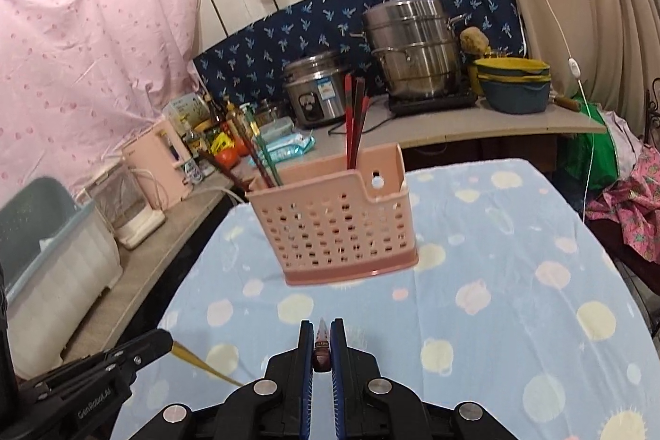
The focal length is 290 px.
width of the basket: 7.0 in
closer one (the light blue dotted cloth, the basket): the light blue dotted cloth
